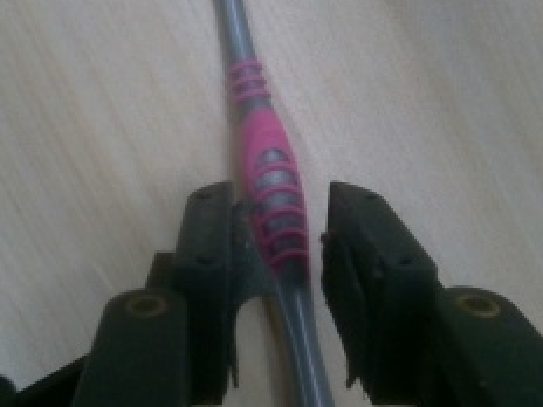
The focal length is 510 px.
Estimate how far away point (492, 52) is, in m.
0.130
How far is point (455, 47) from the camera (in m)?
0.129
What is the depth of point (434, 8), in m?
0.128
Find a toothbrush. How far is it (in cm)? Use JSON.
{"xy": [270, 171], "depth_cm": 9.6}
